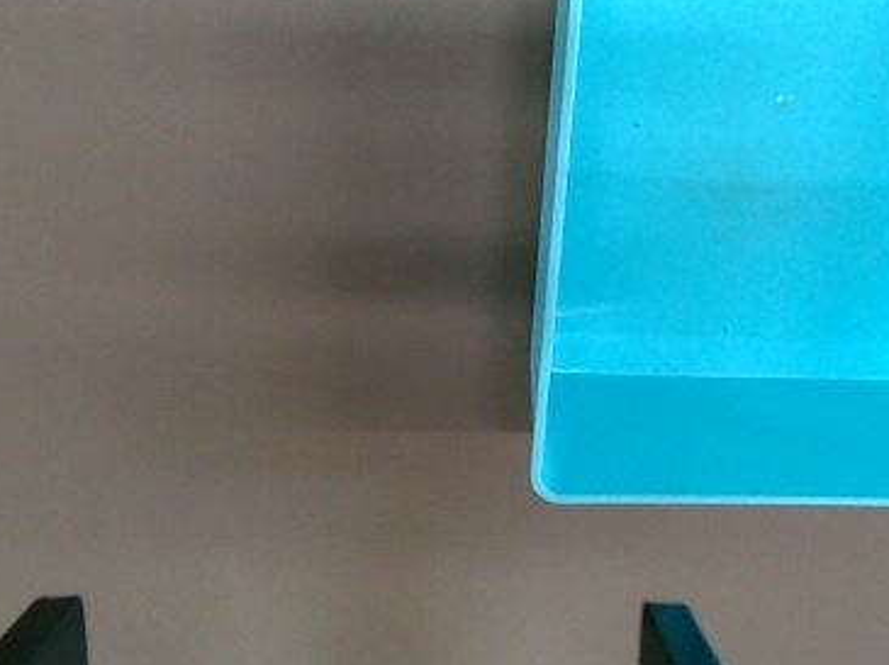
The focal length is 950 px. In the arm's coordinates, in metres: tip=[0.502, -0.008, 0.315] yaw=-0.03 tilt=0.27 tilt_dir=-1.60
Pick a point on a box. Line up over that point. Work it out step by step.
Box: pixel (814, 471)
Where the gripper would land: (404, 158)
Error right in the picture: about 0.188 m
Error up in the picture: about -0.130 m
Picture right, in the arm's axes = (cos(yaw), sin(yaw)) = (cos(-0.03), sin(-0.03)) = (1.000, -0.030)
Picture up, in the arm's axes = (-sin(yaw), cos(yaw)) = (0.030, 1.000)
Move = error right * picture right + error up * picture up = 0.188 * (1.000, -0.030) + (-0.130) * (0.030, 1.000) = (0.184, -0.136) m
Target = tip + move = (0.502, -0.008) + (0.184, -0.136) = (0.686, -0.144) m
Distance to move = sqrt(0.184^2 + (-0.136)^2) = 0.229 m
Lined up before the move (within 0.02 m)? 0.229 >= 0.02, so no
